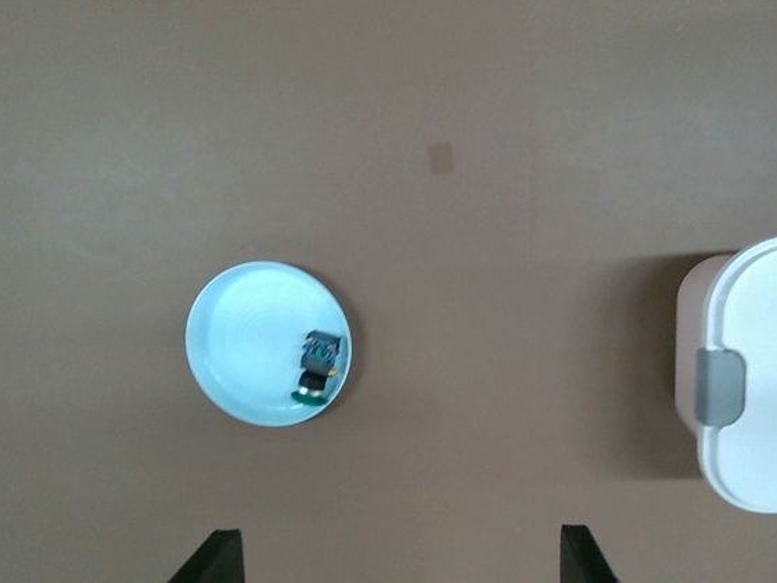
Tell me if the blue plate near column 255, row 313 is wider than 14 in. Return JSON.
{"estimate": false}
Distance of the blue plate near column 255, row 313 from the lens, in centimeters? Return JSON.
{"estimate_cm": 60.2}
